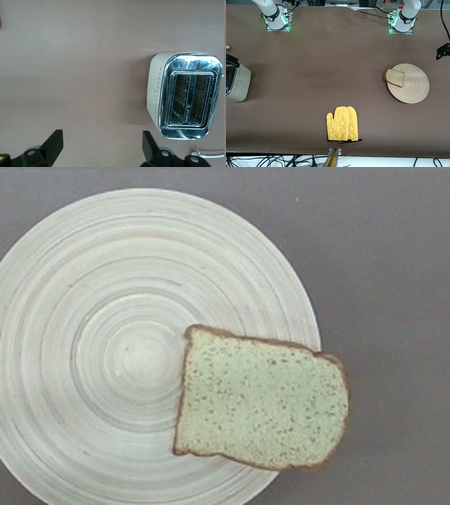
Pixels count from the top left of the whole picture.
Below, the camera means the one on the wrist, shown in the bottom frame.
Q: For a two-finger grasp, how wide is the bread at pixel (263, 402)? Roughly is fine.
A: 0.14 m
Q: The bread at pixel (263, 402) to the plate at pixel (93, 389), how far? Roughly is fine.
A: 0.15 m
